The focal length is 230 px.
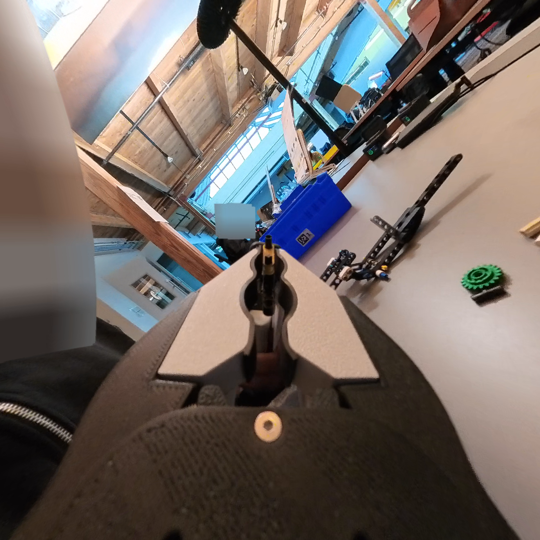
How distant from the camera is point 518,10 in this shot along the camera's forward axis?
125.6 cm

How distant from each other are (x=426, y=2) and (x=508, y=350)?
2471mm

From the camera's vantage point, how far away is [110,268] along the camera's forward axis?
431.3cm

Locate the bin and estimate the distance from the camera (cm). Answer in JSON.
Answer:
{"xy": [309, 222], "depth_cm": 56.1}

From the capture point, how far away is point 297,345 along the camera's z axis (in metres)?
0.073

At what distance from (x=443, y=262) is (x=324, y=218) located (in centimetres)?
38.6

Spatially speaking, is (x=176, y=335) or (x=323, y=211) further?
(x=323, y=211)

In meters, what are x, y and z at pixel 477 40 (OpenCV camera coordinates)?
(1.426, -1.577, 1.558)

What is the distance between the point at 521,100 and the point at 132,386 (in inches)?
18.14

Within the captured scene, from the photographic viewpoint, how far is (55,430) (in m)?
0.163

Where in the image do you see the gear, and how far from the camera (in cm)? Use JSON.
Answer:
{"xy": [482, 277], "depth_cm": 14.5}

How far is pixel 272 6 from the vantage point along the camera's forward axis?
12.713 ft

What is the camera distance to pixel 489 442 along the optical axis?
0.097 metres

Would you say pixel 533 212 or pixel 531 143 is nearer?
pixel 533 212

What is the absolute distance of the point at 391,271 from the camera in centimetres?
23.7

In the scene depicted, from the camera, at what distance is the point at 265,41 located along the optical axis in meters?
4.422

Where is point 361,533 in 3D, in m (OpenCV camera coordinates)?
(0.015, 0.043, 0.037)

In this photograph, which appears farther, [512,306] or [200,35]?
[200,35]

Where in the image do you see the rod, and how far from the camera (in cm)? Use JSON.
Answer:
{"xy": [267, 271], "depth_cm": 12.8}

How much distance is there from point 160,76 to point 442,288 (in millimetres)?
4484
